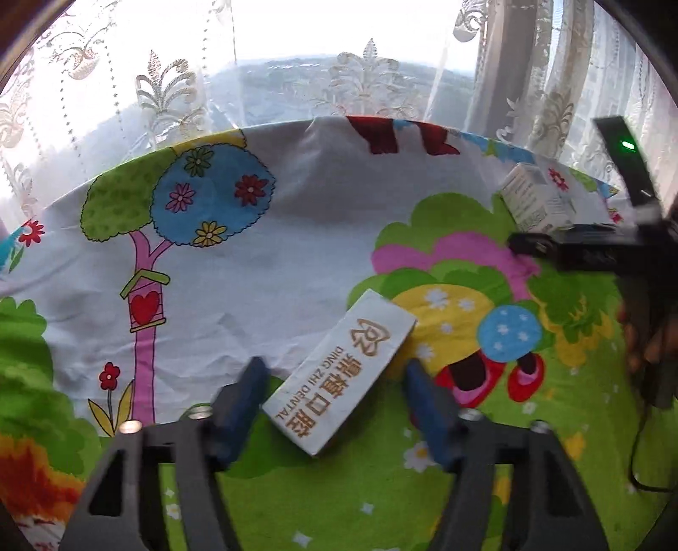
lens-to-pixel x=315, y=70 distance	16.0cm
pixel x=418, y=509 or pixel x=168, y=285 in front	pixel x=418, y=509
pixel x=182, y=292 range from camera	14.4cm
pixel x=315, y=297 observed depth	15.1cm
line length pixel x=325, y=307 to pixel x=168, y=285	10.2cm
